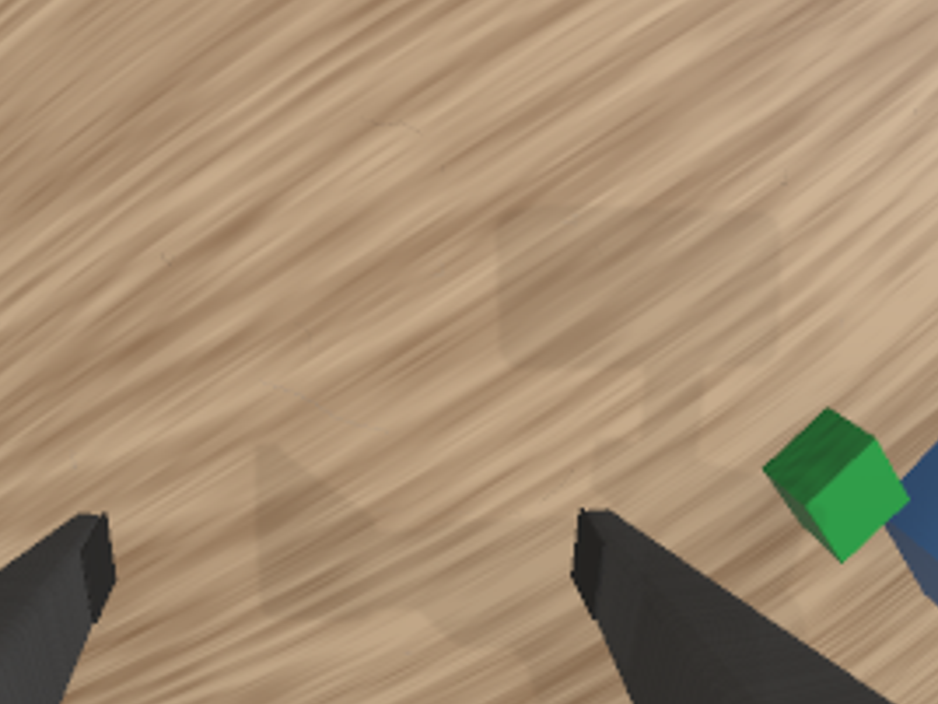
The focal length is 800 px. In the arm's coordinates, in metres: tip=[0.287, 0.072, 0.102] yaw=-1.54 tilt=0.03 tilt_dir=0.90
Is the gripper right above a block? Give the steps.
Block: pixel (838, 485)
Where the gripper would land: (349, 394)
Offset right in the picture ≈ 0.152 m
Offset up in the picture ≈ -0.025 m
Picture right, in the arm's axes = (cos(yaw), sin(yaw)) = (cos(-1.54), sin(-1.54)) = (0.031, -1.000)
Picture up, in the arm's axes = (-sin(yaw), cos(yaw)) = (1.000, 0.031)
Move = offset right * picture right + offset up * picture up = 0.152 * (0.031, -1.000) + (-0.025) * (1.000, 0.031) = (-0.020, -0.153) m
Goal = tip + move = (0.287, 0.072) + (-0.020, -0.153) = (0.267, -0.081) m
Distance to move = sqrt((-0.020)^2 + (-0.153)^2) = 0.154 m
Lined up (within 0.02 m)? 0.154 >= 0.02, so no
